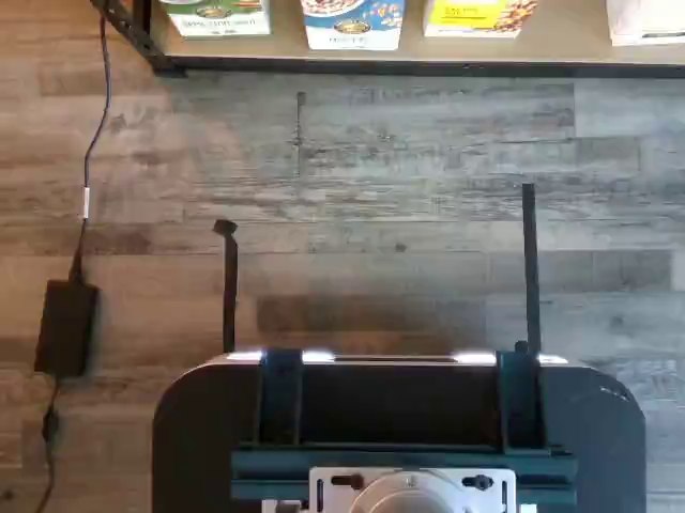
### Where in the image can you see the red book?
I can't find the red book in this picture.

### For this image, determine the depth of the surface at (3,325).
It's roughly 1.003 m from the lens.

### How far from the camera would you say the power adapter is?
About 0.980 m from the camera.

